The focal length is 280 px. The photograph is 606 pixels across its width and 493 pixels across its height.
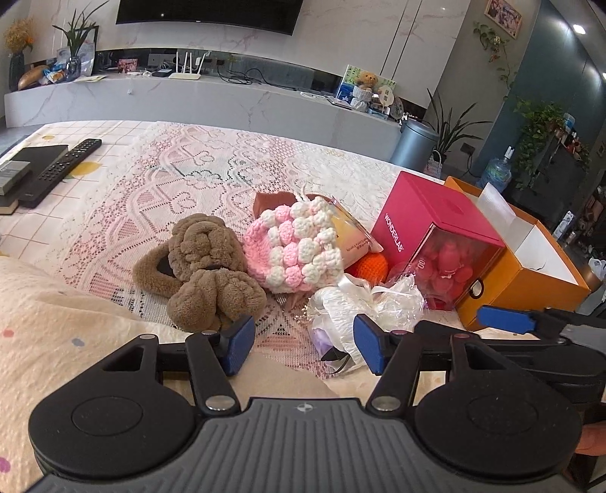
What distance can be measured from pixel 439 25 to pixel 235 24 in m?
1.428

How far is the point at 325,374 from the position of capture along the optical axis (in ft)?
0.755

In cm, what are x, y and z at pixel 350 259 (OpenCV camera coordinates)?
(4.8, 0.7, 29.2)

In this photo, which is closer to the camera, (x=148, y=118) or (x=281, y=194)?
(x=281, y=194)

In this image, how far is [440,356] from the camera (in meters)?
0.085

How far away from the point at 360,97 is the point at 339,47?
387 millimetres

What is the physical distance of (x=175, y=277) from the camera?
245mm

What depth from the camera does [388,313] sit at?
0.770 ft

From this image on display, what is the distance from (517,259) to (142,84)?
6.285 feet

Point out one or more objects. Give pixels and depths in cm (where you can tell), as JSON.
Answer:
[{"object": "ceiling spotlight", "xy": [578, 28]}, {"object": "marble console", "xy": [189, 99], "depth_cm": 144.3}, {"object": "lace cloth", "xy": [181, 182]}, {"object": "television", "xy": [208, 9]}, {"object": "brown plush toy", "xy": [204, 265], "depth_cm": 22.9}]

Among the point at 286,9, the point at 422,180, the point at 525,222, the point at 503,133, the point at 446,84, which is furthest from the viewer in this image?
the point at 503,133

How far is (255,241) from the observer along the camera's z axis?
0.903ft

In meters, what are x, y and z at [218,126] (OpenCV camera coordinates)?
(-0.532, -0.787, 1.594)

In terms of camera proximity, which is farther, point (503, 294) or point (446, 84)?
point (446, 84)

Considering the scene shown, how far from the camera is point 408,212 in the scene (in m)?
0.297

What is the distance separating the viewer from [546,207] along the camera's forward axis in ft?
7.724

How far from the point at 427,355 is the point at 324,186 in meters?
0.423

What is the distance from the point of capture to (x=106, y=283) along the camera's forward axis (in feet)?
0.755
